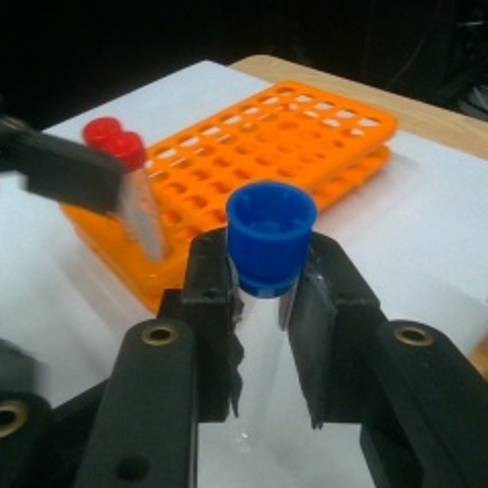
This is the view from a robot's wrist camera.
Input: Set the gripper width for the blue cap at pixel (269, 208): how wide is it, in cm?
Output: roughly 1.4 centimeters
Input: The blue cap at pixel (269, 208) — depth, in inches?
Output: Roughly 3.0 inches from the viewpoint.
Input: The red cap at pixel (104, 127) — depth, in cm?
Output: 22.0 centimeters or so.
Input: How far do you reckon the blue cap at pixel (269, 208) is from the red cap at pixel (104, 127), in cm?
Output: It's about 16.6 centimeters.
